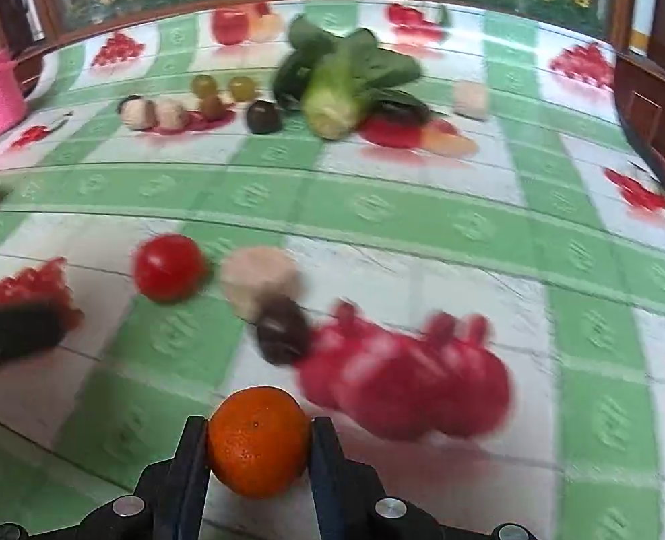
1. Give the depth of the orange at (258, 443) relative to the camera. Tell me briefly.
Estimated at 0.096 m.
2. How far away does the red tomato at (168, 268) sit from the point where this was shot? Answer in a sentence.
Its depth is about 0.162 m.
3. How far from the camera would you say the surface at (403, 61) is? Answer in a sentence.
That's 0.294 m.
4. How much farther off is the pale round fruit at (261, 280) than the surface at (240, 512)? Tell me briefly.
0.042 m more distance.
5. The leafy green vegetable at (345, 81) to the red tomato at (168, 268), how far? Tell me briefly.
Roughly 0.194 m.
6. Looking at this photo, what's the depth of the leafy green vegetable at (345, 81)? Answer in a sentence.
I'd estimate 0.276 m.
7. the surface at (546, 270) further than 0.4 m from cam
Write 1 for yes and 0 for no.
0
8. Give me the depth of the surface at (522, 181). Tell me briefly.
Roughly 0.255 m.
